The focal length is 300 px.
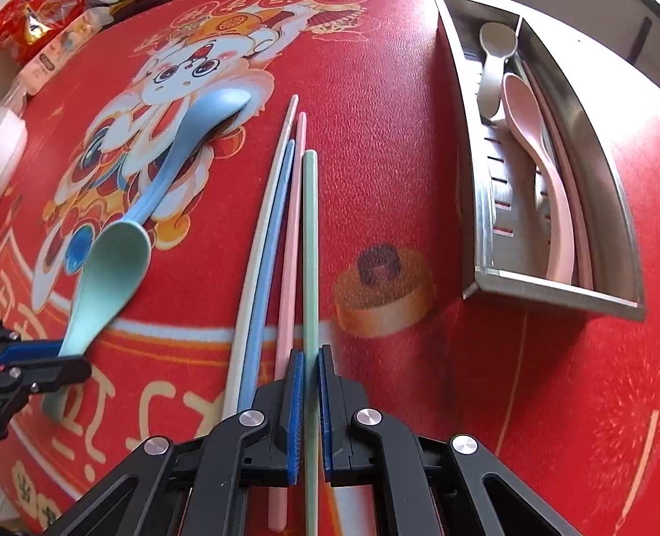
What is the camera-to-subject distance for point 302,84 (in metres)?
0.19

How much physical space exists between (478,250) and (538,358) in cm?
7.3

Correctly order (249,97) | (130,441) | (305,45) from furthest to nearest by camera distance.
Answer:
(305,45) > (249,97) > (130,441)

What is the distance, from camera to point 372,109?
0.17 m

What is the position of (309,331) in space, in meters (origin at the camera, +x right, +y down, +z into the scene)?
(-0.009, 0.027, 0.128)

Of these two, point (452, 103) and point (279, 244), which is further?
point (452, 103)

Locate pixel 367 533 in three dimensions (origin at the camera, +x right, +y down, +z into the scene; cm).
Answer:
(2.0, 11.7, 9.6)

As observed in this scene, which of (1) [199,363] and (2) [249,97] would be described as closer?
(1) [199,363]

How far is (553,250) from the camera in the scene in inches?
4.62

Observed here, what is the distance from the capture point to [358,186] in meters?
0.15

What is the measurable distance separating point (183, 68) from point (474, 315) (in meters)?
0.32

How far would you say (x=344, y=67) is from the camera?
194mm

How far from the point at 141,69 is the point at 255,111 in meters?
0.22

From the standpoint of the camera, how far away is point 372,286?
13.6 cm

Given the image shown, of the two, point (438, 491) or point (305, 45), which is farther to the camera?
point (305, 45)

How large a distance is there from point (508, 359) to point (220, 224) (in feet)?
0.53

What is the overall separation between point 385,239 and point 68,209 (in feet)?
0.83

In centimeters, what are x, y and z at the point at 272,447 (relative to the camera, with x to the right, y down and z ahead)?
(-1.4, 4.6, 6.8)

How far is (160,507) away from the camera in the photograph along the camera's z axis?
45 mm

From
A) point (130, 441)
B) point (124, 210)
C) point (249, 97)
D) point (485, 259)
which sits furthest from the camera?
point (249, 97)

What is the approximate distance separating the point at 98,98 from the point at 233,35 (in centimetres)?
18.2

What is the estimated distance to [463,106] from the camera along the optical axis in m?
0.12

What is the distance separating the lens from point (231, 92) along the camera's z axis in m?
0.18
